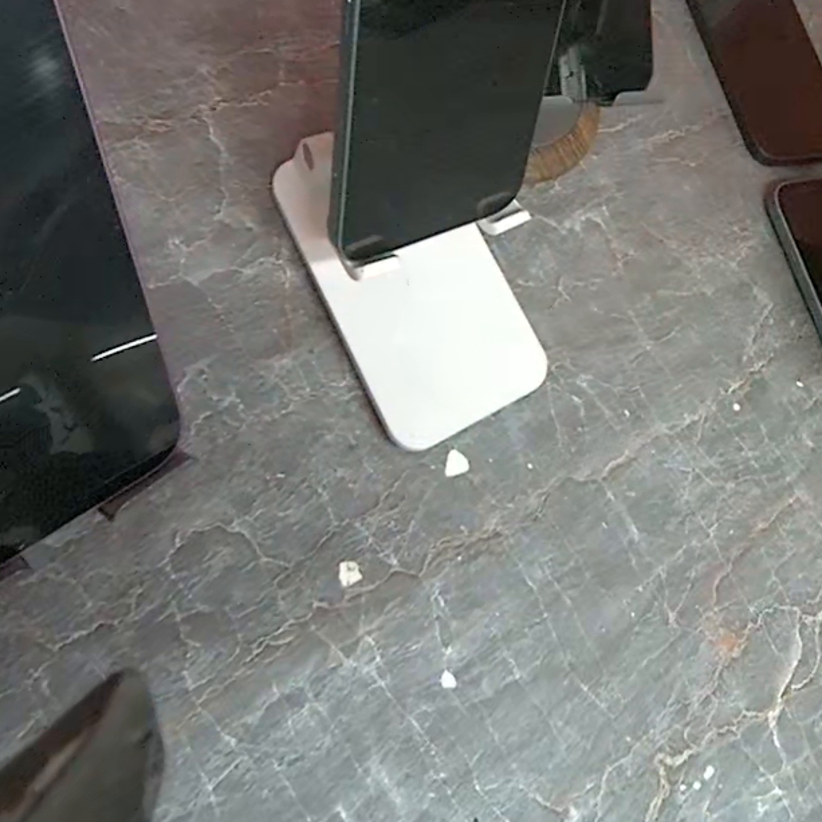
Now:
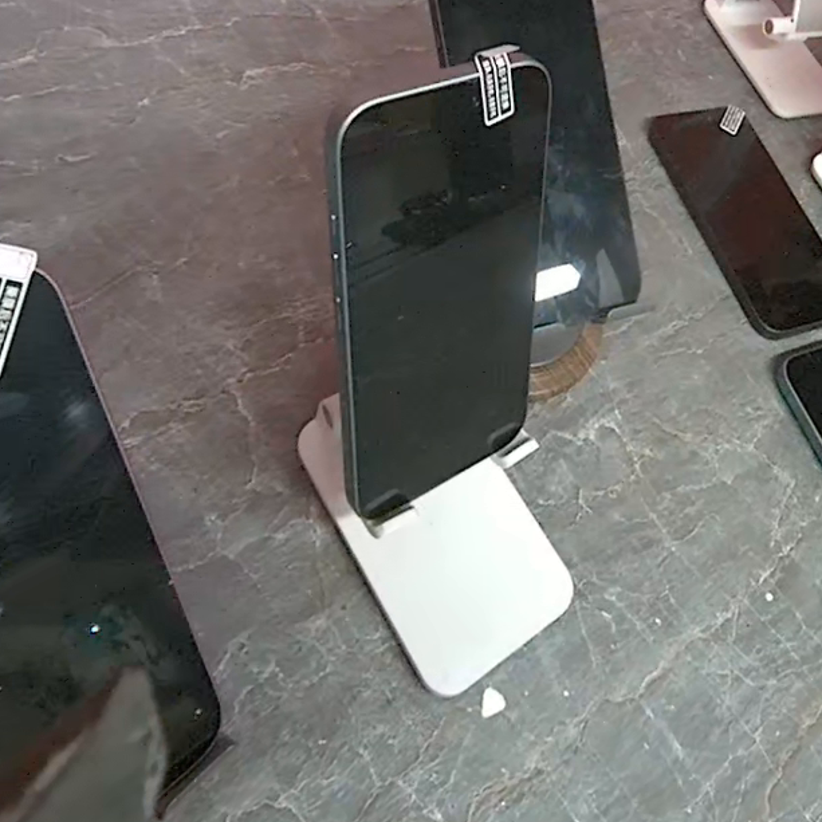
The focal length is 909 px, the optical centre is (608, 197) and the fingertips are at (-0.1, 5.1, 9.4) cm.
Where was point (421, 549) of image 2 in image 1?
[396, 305]
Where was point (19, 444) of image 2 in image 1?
out of view
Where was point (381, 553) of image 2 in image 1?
[357, 298]
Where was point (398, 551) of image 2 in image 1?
[375, 301]
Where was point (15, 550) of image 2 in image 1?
out of view
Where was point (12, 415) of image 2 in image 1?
out of view
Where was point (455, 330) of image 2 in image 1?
[471, 58]
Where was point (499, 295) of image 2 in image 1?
[523, 28]
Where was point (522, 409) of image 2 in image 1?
[516, 181]
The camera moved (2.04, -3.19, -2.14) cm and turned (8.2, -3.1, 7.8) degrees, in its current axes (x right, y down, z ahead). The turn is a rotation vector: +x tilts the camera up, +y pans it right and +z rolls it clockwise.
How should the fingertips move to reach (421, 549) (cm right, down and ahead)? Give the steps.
Same point in image 1: (396, 305)
Lens distortion: small, but non-square pixels can throw off triangulation
Depth by eye ≈ 34.0 cm
Right of the camera ≈ -7.0 cm
Down from the camera ≈ 12.3 cm
Offset = (right, down, depth) - fingertips = (-7.0, 12.3, 34.0) - (-0.1, 5.1, 9.4) = (-6.9, 7.2, 24.6) cm
Between the fingers? no
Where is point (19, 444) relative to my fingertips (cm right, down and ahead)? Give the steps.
Same point in image 1: out of view, so can't triangulate
Depth by eye ≈ 22.3 cm
Right of the camera ≈ -14.5 cm
Down from the camera ≈ 5.7 cm
Offset = (right, down, depth) - fingertips = (-14.5, 5.7, 22.3) - (-0.1, 5.1, 9.4) = (-14.4, 0.6, 12.9) cm
Between the fingers? no
